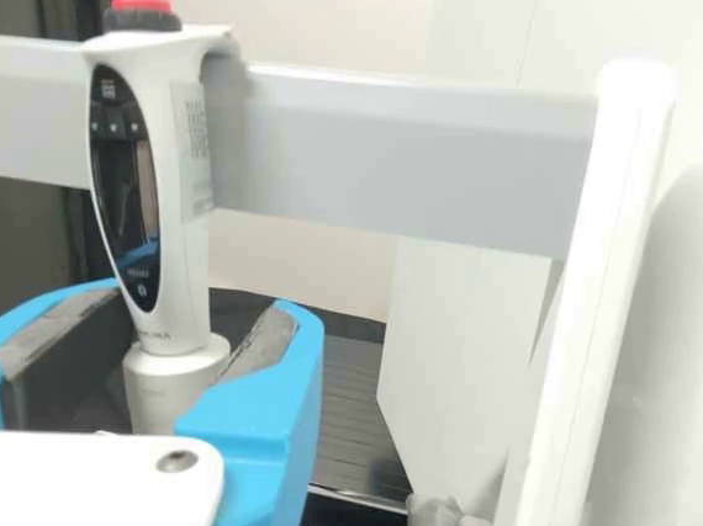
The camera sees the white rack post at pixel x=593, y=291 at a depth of 0.17 m.
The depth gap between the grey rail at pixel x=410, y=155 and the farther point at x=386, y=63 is 0.72 m.
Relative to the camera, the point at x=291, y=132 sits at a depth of 0.19 m.
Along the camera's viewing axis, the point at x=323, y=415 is 0.59 m out.
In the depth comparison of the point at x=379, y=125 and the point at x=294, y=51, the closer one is the point at x=379, y=125.
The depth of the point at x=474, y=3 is 0.34 m.
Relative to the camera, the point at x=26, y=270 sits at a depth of 0.99 m.
